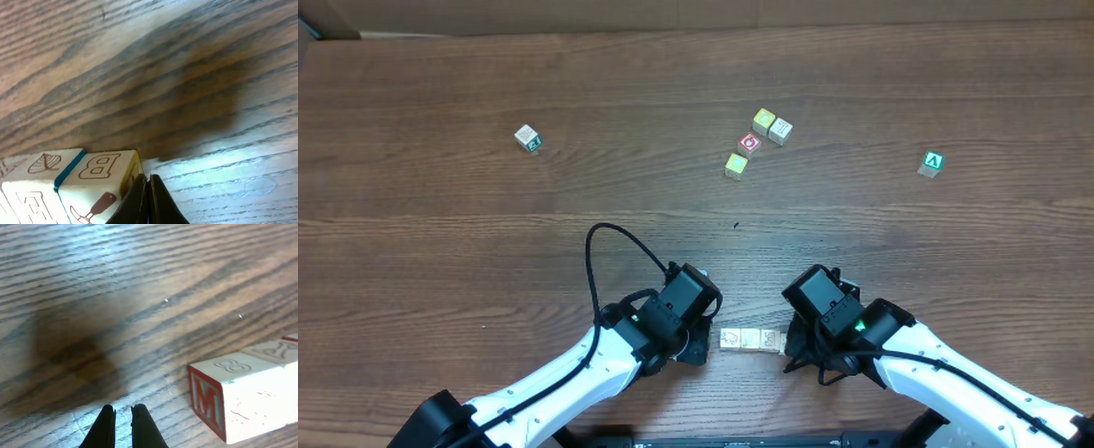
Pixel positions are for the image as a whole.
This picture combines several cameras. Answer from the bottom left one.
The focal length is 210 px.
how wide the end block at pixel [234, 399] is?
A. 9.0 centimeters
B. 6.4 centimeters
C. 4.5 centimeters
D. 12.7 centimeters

C. 4.5 centimeters

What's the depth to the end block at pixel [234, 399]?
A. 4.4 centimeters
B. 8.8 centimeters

B. 8.8 centimeters

